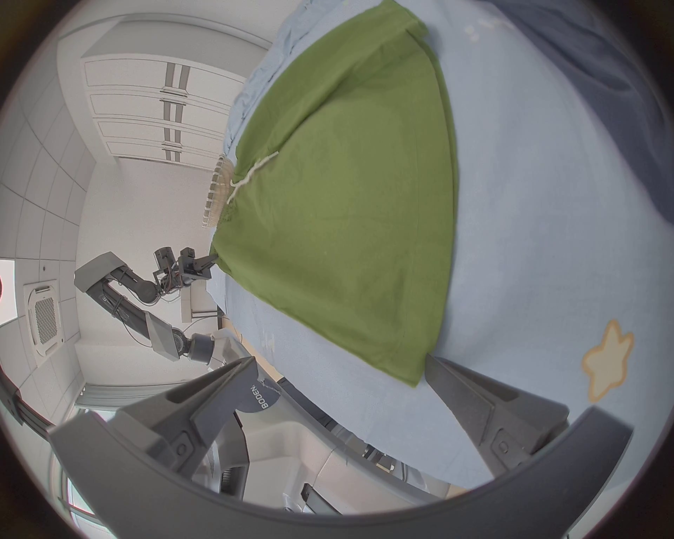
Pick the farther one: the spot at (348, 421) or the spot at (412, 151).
Looks like the spot at (348, 421).
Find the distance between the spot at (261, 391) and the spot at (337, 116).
I get 37.4 cm.
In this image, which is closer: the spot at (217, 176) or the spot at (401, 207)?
Looks like the spot at (401, 207).
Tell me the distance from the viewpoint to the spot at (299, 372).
Depth: 19.4 cm.
